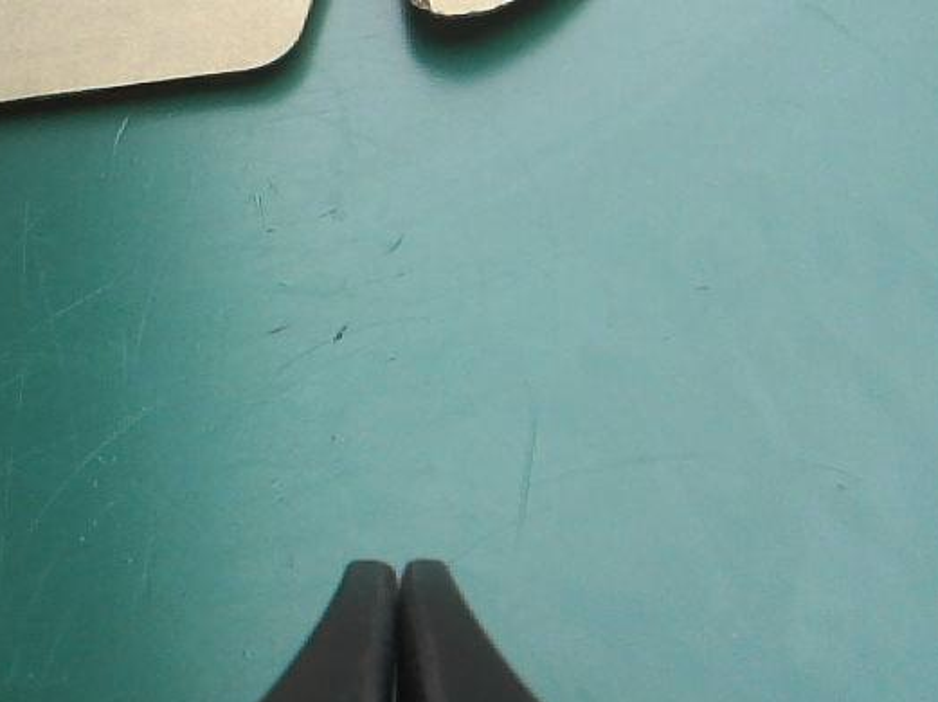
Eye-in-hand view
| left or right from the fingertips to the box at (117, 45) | left |
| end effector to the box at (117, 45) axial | 8.4 in |
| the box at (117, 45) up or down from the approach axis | up |
